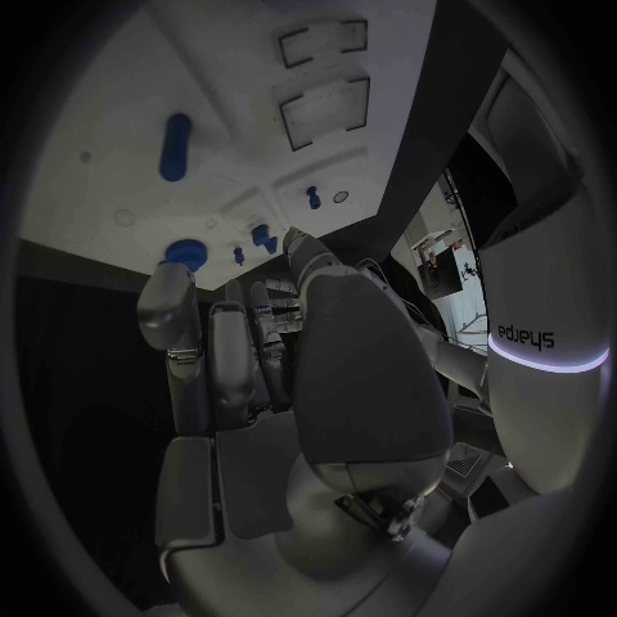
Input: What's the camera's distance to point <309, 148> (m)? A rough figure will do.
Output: about 0.14m
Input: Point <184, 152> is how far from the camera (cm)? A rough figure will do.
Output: about 7cm
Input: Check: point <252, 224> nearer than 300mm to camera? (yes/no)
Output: yes
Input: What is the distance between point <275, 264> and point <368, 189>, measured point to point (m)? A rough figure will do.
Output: about 0.22m
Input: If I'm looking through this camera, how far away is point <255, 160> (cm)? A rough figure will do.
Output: about 14cm
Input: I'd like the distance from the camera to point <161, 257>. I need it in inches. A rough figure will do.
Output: about 7in
